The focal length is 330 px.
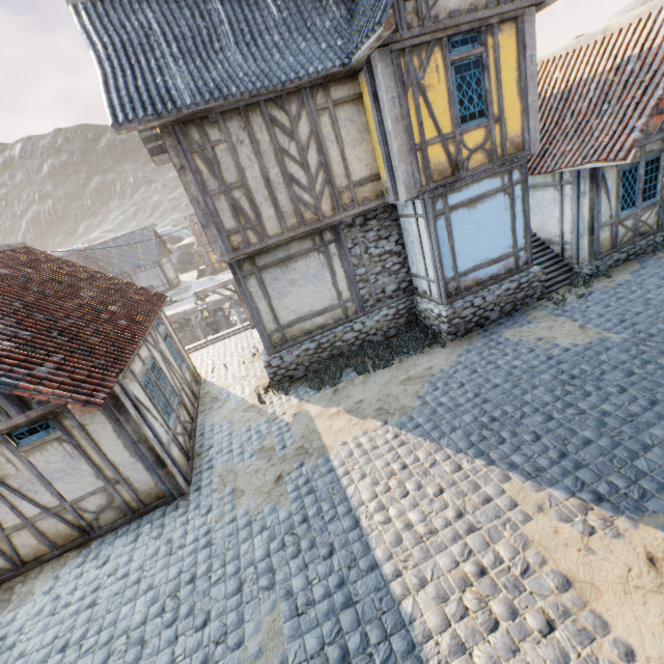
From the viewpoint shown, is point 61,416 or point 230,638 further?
point 61,416

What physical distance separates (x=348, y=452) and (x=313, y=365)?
12.0 ft

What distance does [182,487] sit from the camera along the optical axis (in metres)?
7.06

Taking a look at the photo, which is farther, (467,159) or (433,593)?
(467,159)

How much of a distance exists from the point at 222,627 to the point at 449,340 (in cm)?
781

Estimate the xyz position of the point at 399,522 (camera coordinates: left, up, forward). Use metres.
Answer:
(-1.07, -2.99, 5.22)

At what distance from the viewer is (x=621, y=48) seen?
8.59 metres

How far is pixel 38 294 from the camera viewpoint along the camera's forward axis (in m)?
7.73

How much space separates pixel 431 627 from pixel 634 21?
13.9 meters

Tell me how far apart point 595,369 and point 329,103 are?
26.7 feet

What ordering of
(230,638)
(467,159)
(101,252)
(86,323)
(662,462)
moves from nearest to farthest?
(230,638), (662,462), (86,323), (467,159), (101,252)

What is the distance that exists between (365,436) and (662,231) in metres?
11.7

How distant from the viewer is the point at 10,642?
539cm

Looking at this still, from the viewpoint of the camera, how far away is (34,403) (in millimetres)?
5426

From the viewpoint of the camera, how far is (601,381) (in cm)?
650

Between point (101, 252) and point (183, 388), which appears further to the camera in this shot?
point (101, 252)

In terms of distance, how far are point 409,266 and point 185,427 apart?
7802mm

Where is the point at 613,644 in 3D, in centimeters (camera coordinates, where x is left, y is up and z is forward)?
(-290, -322, 341)

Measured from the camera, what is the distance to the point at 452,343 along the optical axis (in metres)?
9.23

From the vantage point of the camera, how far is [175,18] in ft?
24.1

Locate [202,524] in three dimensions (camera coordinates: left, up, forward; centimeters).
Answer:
(246, -367, 633)

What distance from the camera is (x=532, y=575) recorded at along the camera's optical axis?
4.12 metres

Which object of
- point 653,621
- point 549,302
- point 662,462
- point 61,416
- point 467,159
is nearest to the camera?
point 653,621
